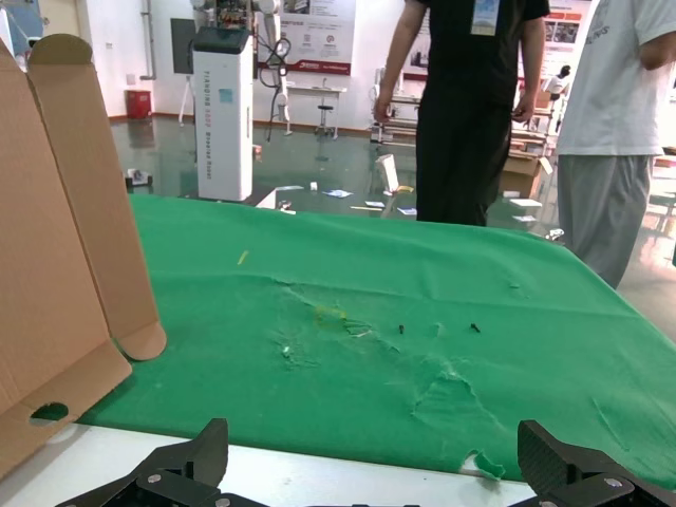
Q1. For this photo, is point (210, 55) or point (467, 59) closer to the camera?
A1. Point (467, 59)

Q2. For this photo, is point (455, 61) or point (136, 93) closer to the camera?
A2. Point (455, 61)

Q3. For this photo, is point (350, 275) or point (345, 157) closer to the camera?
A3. Point (350, 275)

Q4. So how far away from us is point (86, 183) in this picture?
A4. About 0.35 metres

